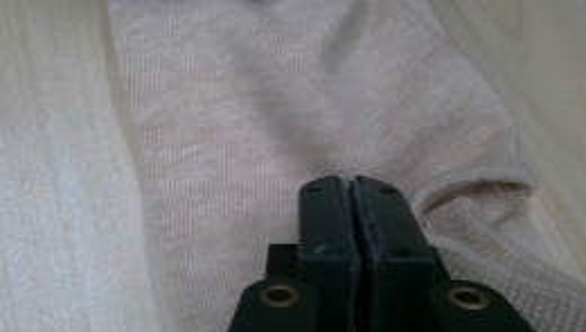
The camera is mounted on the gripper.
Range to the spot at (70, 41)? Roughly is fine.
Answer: ~0.13 m
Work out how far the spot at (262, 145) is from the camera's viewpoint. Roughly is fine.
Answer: ~0.10 m
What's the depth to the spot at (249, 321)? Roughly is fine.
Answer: ~0.06 m
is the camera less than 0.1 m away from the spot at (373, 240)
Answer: Yes
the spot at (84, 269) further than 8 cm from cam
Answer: Yes
